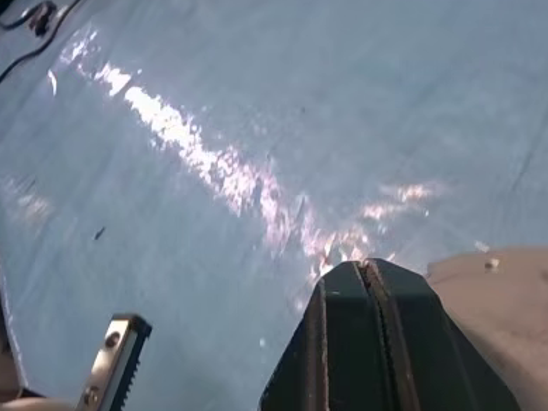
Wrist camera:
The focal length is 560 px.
nearer of the surface at (479,143) and the surface at (163,205)	the surface at (479,143)
the surface at (444,108) camera distance	22.0 cm
farther from viewpoint the surface at (17,366) vs the surface at (96,86)	the surface at (96,86)
the surface at (443,89) depth estimate	22.6 cm
